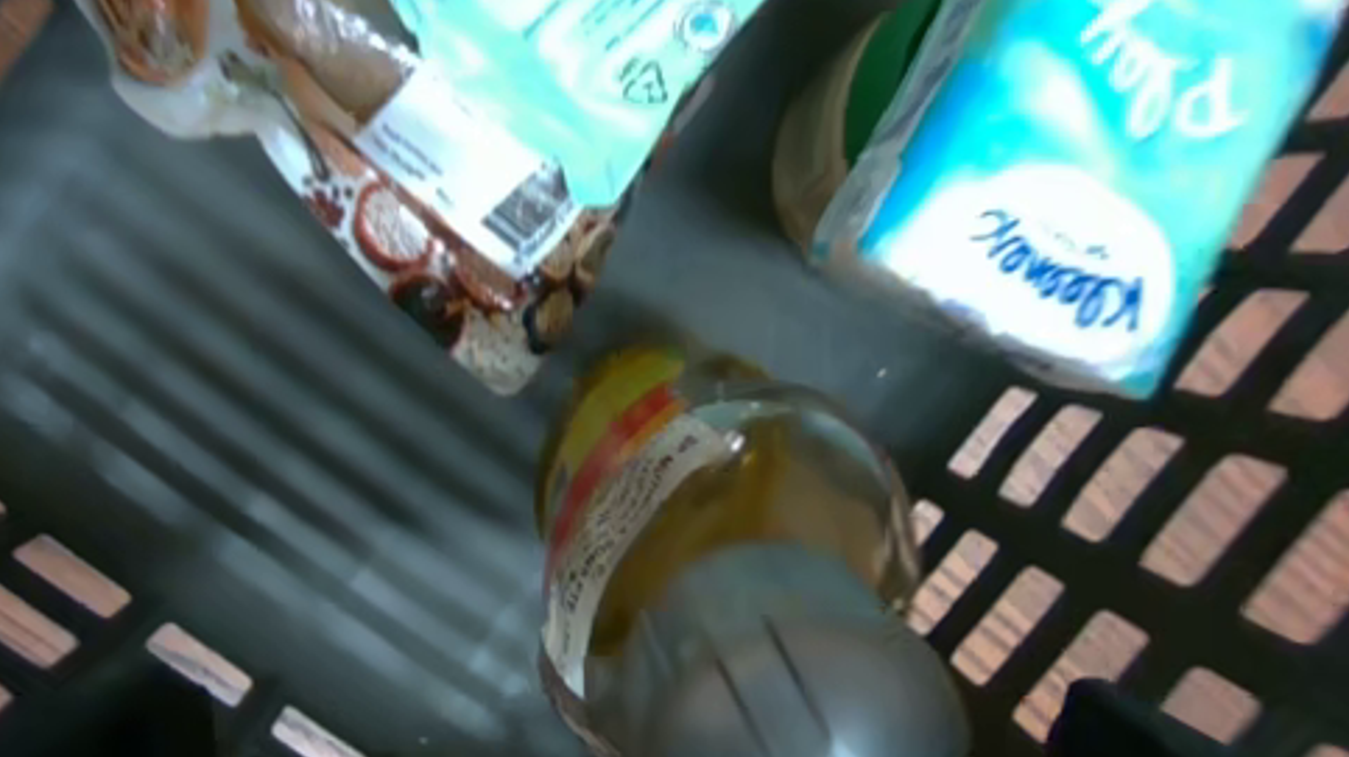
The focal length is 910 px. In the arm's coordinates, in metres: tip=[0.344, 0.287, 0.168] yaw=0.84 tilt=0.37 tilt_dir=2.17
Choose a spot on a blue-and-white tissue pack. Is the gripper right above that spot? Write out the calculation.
Blue-and-white tissue pack: pixel (1096, 118)
Spot straight below the gripper: (611, 717)
Offset right in the picture: about 0.070 m
Offset up in the picture: about 0.070 m
Picture right, in the arm's axes = (cos(yaw), sin(yaw)) = (cos(0.84), sin(0.84)) = (0.667, 0.745)
Picture up, in the arm's axes = (-sin(yaw), cos(yaw)) = (-0.745, 0.667)
Move = offset right * picture right + offset up * picture up = 0.070 * (0.667, 0.745) + 0.070 * (-0.745, 0.667) = (-0.005, 0.099) m
Target = tip + move = (0.344, 0.287) + (-0.005, 0.099) = (0.339, 0.386) m
Length of the move = sqrt((-0.005)^2 + 0.099^2) = 0.099 m
Lined up (within 0.02 m)? 0.099 >= 0.02, so no
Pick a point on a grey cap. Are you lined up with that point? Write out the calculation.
Grey cap: pixel (800, 727)
Spot straight below the gripper: (611, 717)
Offset right in the picture: about 0.014 m
Offset up in the picture: about 0.008 m
Picture right, in the arm's axes = (cos(yaw), sin(yaw)) = (cos(0.84), sin(0.84)) = (0.667, 0.745)
Picture up, in the arm's axes = (-sin(yaw), cos(yaw)) = (-0.745, 0.667)
Move = offset right * picture right + offset up * picture up = 0.014 * (0.667, 0.745) + 0.008 * (-0.745, 0.667) = (0.003, 0.016) m
Target = tip + move = (0.344, 0.287) + (0.003, 0.016) = (0.347, 0.303) m
Length of the move = sqrt(0.003^2 + 0.016^2) = 0.016 m
Lined up (within 0.02 m)? 0.016 < 0.02, so yes
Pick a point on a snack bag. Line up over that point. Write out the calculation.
Snack bag: pixel (434, 129)
Spot straight below the gripper: (611, 717)
Offset right in the picture: about -0.029 m
Offset up in the picture: about 0.079 m
Picture right, in the arm's axes = (cos(yaw), sin(yaw)) = (cos(0.84), sin(0.84)) = (0.667, 0.745)
Picture up, in the arm's axes = (-sin(yaw), cos(yaw)) = (-0.745, 0.667)
Move = offset right * picture right + offset up * picture up = -0.029 * (0.667, 0.745) + 0.079 * (-0.745, 0.667) = (-0.078, 0.031) m
Target = tip + move = (0.344, 0.287) + (-0.078, 0.031) = (0.266, 0.318) m
Length of the move = sqrt((-0.078)^2 + 0.031^2) = 0.084 m
Lined up before the move (within 0.02 m)? 0.084 >= 0.02, so no
